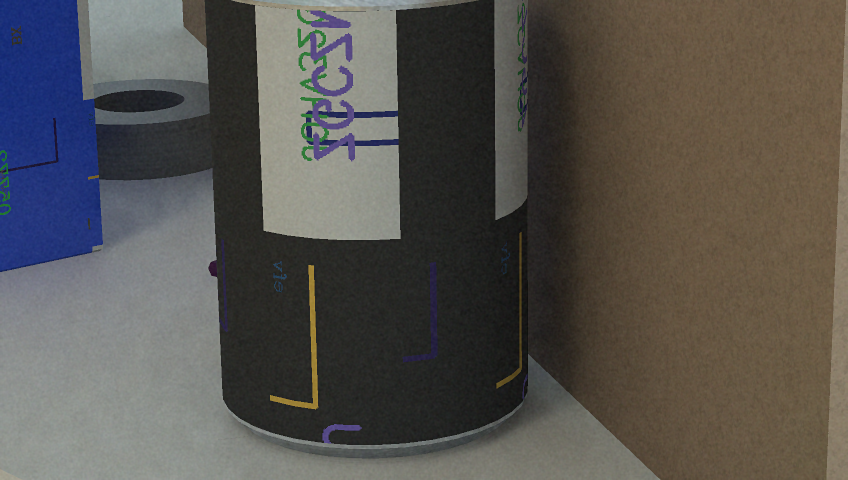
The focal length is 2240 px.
<question>how much deeper in the frame is pixel (522, 284) than pixel (788, 42)
[centimetres]</question>
<answer>10.8 cm</answer>
<question>how much deeper in the frame is pixel (11, 56) than pixel (437, 91)
[centimetres]</question>
<answer>14.7 cm</answer>
<question>how much deeper in the frame is pixel (127, 118) than pixel (77, 360)
[centimetres]</question>
<answer>16.5 cm</answer>
<question>Roughly how far is pixel (522, 284) from pixel (788, 42) in the actual scene in centimetres?</question>
<answer>12.6 cm</answer>
<question>How far back from the lens is pixel (569, 128) in centimetres?</question>
<answer>53.2 cm</answer>
<question>Estimate, in the real 3D scene, the distance from pixel (77, 360) to pixel (437, 91). [centimetres]</question>
<answer>14.4 cm</answer>
<question>In the actual world, pixel (569, 128) is how far from pixel (127, 118) in centimetres?</question>
<answer>25.1 cm</answer>
